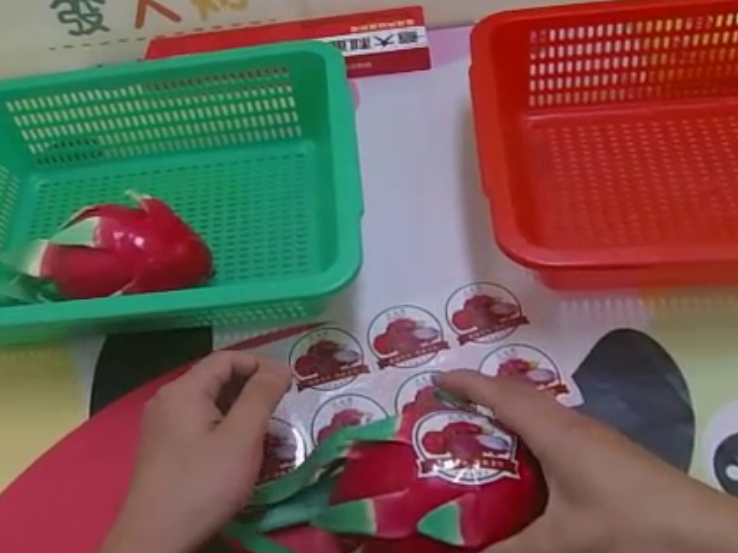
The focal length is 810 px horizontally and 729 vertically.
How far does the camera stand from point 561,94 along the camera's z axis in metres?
0.70

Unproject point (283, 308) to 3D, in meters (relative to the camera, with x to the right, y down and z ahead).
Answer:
(-0.064, 0.025, 0.610)

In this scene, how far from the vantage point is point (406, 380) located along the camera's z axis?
589 mm

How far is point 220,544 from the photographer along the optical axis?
0.53m

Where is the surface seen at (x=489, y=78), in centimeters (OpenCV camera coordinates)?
(8.9, -16.5, 59.9)

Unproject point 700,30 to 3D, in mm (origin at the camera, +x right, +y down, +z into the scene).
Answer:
(265, -221, 652)

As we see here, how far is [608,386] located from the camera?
1.877 feet

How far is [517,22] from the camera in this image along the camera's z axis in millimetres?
624

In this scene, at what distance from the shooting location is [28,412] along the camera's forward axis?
603 millimetres

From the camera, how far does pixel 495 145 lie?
562mm

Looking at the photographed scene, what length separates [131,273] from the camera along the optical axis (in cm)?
55.8

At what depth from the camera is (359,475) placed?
48.4cm
